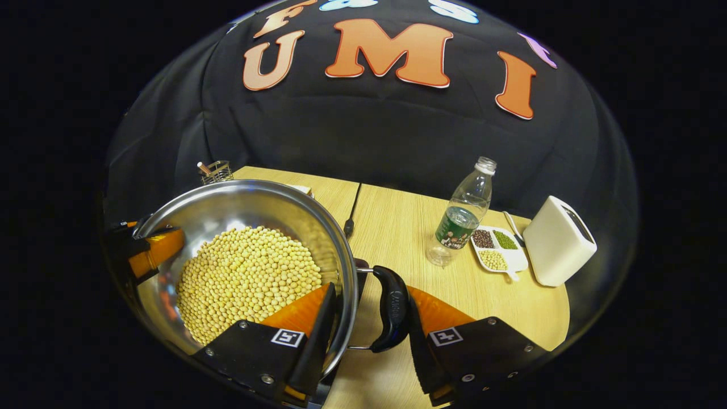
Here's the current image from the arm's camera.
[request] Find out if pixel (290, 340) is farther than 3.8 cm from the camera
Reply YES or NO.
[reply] YES
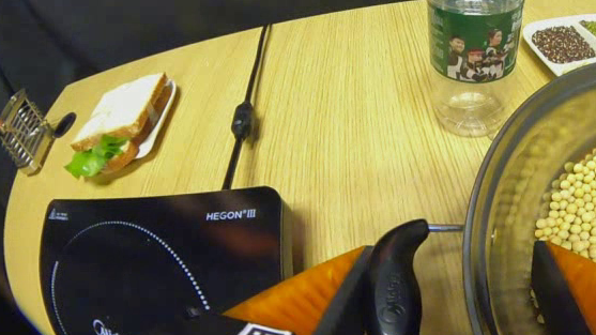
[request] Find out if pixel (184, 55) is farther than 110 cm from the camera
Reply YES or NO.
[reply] NO
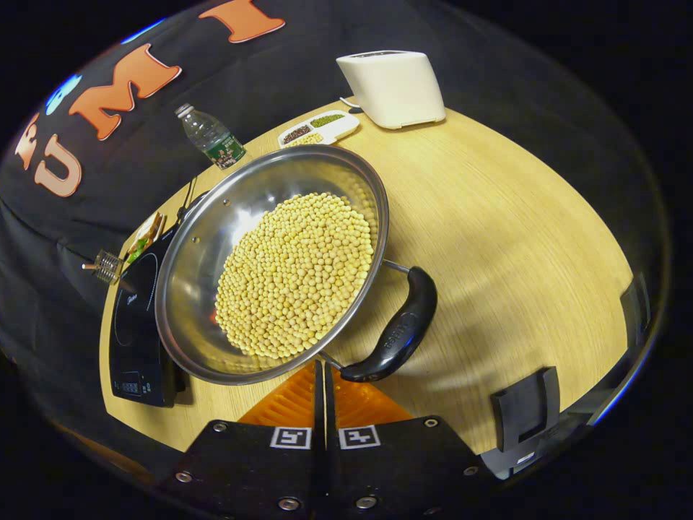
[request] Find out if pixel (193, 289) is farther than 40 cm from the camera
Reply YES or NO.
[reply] NO
